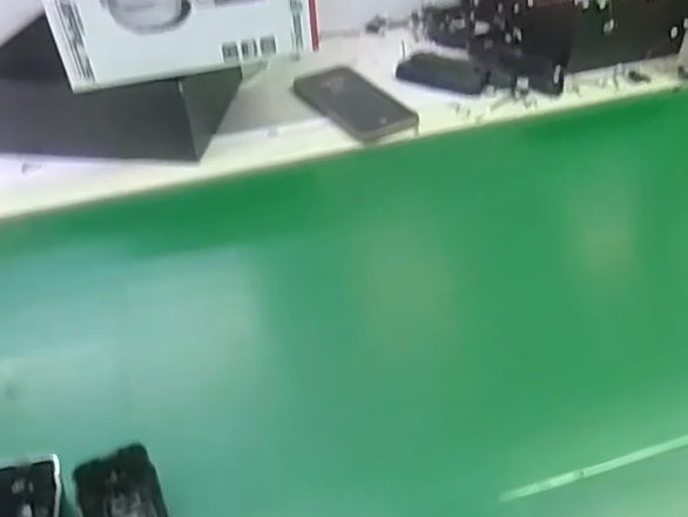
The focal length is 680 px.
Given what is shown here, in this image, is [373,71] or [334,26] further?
[334,26]

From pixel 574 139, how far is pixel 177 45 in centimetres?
59.2

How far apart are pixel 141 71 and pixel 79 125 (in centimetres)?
14.9

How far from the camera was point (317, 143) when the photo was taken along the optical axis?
712 mm

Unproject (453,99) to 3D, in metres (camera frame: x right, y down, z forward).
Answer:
(0.124, -0.180, 0.768)

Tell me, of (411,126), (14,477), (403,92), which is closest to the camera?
(14,477)

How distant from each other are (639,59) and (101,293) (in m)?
0.681

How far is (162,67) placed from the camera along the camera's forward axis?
0.641 meters

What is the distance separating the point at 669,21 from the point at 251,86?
0.483 meters

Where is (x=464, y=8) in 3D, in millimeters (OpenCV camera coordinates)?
(161, -335, 912)

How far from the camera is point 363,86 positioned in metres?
0.778

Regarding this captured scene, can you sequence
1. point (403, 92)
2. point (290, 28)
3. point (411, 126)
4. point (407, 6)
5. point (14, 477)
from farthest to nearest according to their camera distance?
point (407, 6) → point (403, 92) → point (411, 126) → point (290, 28) → point (14, 477)

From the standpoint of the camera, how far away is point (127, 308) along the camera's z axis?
2.688 ft

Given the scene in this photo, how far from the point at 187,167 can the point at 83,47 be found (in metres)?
0.144

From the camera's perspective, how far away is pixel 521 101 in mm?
760

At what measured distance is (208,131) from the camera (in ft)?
2.344

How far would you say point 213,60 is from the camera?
2.120ft

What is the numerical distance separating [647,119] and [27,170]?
79.7 centimetres

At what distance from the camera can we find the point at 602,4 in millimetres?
753

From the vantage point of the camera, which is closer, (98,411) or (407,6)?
(98,411)

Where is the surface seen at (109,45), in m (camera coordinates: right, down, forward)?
(-0.213, -0.193, 0.617)

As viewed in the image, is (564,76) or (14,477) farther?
(564,76)

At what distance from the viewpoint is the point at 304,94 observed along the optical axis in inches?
30.94
